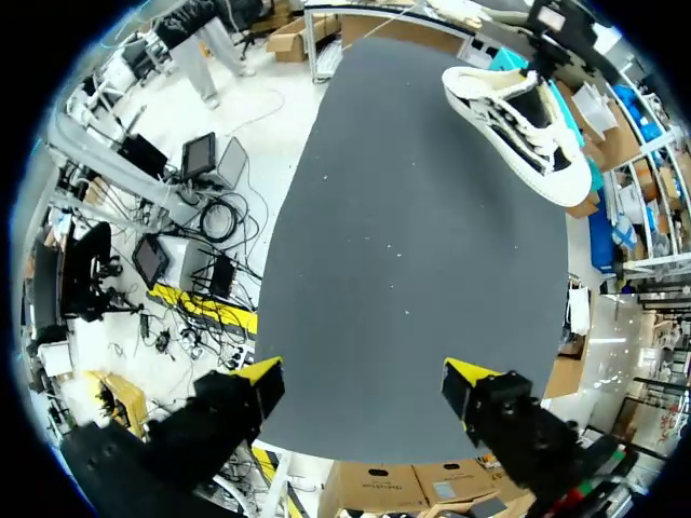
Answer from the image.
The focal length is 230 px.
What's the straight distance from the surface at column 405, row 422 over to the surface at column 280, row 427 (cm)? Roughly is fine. about 24 cm
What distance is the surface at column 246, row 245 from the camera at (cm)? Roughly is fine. about 101 cm
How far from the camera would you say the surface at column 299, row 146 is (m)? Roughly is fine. about 1.14 m
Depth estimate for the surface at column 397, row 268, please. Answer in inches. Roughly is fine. about 15 in
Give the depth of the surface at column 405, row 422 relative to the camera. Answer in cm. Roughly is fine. about 36 cm
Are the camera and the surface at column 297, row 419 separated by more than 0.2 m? yes
